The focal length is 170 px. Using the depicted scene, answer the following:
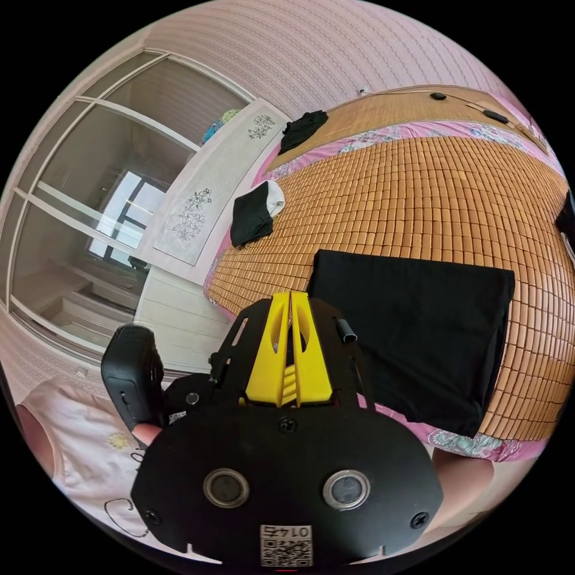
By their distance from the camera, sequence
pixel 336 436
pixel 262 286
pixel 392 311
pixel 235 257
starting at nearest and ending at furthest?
pixel 336 436 → pixel 392 311 → pixel 262 286 → pixel 235 257

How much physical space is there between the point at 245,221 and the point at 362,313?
591 mm

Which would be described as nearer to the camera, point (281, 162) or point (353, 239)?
point (353, 239)

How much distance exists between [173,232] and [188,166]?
1.528 feet

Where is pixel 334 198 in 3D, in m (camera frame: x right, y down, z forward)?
(0.143, -0.303, 0.471)

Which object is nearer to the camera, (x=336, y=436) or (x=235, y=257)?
(x=336, y=436)

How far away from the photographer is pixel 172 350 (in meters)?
1.10

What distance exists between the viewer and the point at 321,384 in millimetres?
61

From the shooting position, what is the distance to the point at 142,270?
0.92m

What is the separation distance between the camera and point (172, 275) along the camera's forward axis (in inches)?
39.28

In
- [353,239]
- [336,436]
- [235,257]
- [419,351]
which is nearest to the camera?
[336,436]

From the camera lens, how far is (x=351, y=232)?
39.5 centimetres

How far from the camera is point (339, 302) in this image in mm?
339

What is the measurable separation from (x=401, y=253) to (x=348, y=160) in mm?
469

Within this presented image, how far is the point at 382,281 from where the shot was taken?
0.29m

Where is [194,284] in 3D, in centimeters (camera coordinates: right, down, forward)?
(-69.2, -7.3, 110.8)

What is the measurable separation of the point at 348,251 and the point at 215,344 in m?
1.34

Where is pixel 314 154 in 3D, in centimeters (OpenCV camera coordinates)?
(12.9, -71.0, 67.7)

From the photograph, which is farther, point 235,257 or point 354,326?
point 235,257

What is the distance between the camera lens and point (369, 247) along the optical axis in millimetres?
348

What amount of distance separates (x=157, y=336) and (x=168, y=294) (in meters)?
0.35

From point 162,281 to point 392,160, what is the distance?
1395 millimetres

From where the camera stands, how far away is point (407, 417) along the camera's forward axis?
0.18 metres
